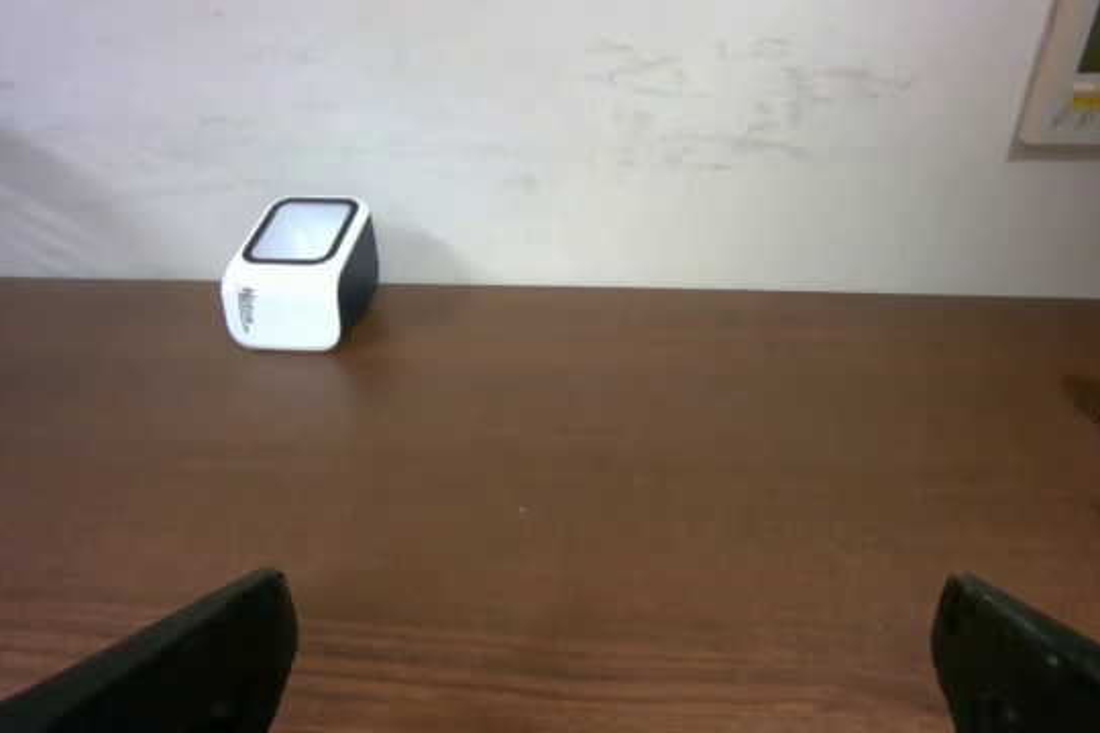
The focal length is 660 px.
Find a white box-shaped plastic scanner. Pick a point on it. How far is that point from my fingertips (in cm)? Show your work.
Where the fingertips would meet: at (609, 606), depth ≈ 9.5 cm
White box-shaped plastic scanner: at (302, 267), depth ≈ 49.3 cm
Forward = object depth − fingertip depth = 49.3 − 9.5 = 39.8 cm
Right of the fingertips ≈ -23.1 cm
Down from the fingertips ≈ -10.7 cm
Straight-line distance = √(forward² + right² + down²) = √(39.8² + (-23.1)² + (-10.7)²) = 47.2 cm
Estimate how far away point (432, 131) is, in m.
0.57
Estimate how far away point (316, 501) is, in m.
0.36
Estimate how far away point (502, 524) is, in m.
0.35
